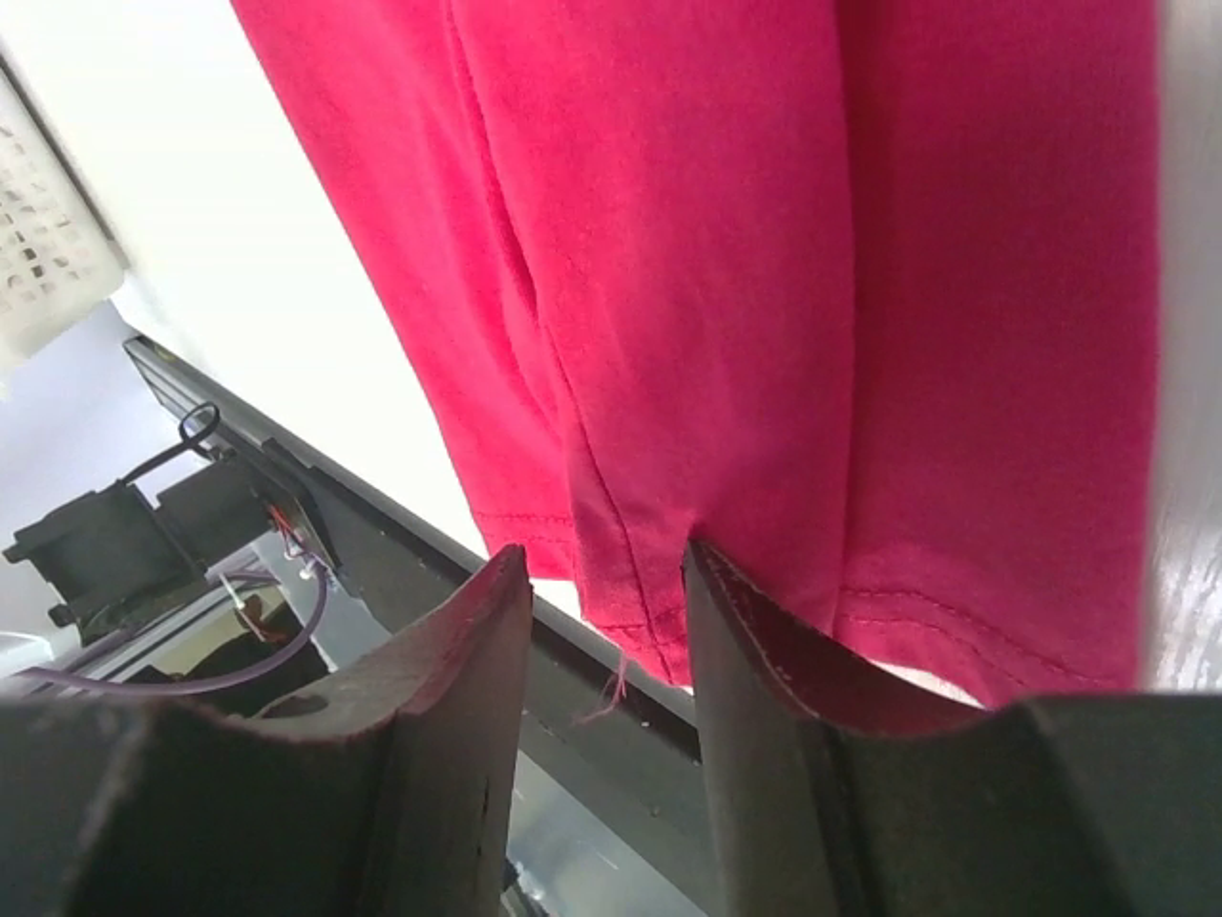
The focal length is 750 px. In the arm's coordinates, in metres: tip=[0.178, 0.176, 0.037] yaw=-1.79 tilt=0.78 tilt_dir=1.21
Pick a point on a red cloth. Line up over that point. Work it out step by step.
Red cloth: pixel (783, 281)
Spot straight below the gripper: (623, 542)
Gap right in the picture ≈ 0.021 m
Gap up in the picture ≈ 0.065 m
Picture right, in the arm's axes = (cos(yaw), sin(yaw)) = (cos(-1.79), sin(-1.79)) = (-0.217, -0.976)
Picture up, in the arm's axes = (-sin(yaw), cos(yaw)) = (0.976, -0.217)
Move = gap right * picture right + gap up * picture up = 0.021 * (-0.217, -0.976) + 0.065 * (0.976, -0.217) = (0.059, -0.035) m
New position = tip + move = (0.178, 0.176) + (0.059, -0.035) = (0.237, 0.141) m
Distance to move = sqrt(0.059^2 + (-0.035)^2) = 0.069 m
Lined up already (within 0.02 m)? 0.069 >= 0.02, so no
